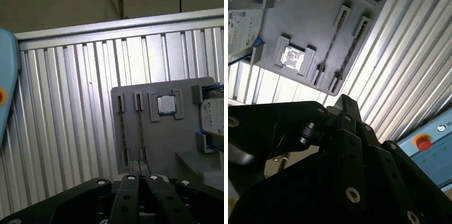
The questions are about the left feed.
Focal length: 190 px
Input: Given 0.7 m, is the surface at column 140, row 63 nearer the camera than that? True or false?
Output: true
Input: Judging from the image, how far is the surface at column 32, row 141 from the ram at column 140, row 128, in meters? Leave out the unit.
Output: 0.225
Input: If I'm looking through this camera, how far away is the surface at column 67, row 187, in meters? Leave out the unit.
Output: 0.384
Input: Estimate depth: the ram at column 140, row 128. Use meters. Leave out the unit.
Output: 0.364
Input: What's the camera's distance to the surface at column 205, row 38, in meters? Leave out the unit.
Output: 0.353
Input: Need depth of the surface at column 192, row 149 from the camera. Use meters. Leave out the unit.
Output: 0.362
